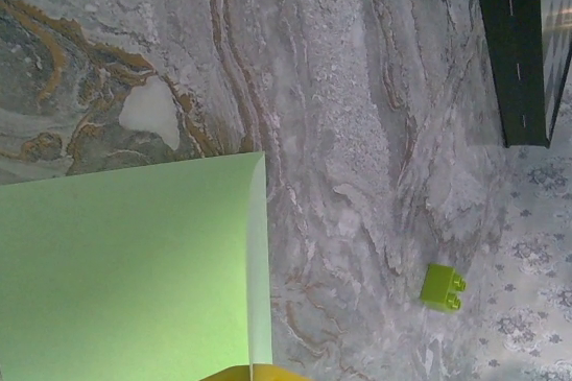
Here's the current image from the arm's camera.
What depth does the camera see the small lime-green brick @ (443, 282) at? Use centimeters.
It's 32.3 cm away.
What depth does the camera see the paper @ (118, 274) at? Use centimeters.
It's 11.6 cm away.
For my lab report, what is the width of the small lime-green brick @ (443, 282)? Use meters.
0.028 m, roughly.
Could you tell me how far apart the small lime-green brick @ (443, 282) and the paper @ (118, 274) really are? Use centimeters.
Looks like 28.5 cm.
